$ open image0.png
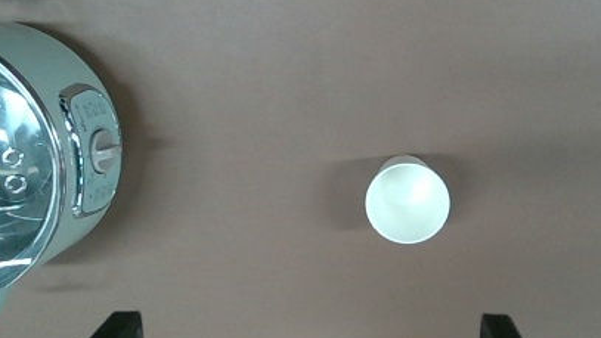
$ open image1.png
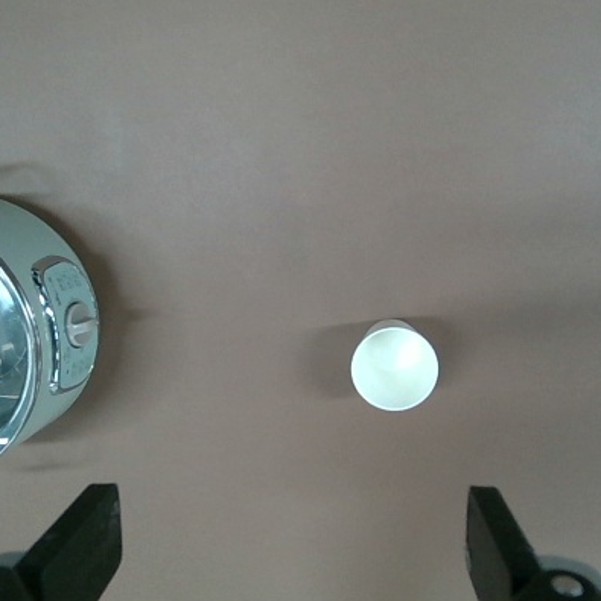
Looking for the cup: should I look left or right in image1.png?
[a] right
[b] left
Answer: [a] right
